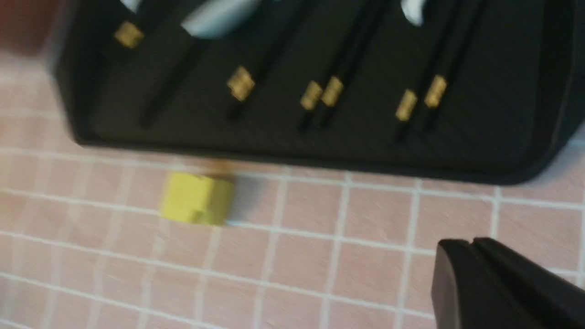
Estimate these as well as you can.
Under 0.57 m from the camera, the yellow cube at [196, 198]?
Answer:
Yes
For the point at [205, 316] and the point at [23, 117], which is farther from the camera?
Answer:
The point at [23, 117]
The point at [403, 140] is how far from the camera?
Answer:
Around 0.293 m
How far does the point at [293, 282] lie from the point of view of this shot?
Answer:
Around 0.304 m
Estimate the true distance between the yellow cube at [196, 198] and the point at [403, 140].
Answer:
Around 0.155 m
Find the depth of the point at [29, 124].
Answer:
Around 0.427 m
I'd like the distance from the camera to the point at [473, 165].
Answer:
Around 0.273 m
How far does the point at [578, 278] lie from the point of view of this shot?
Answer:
Around 0.244 m
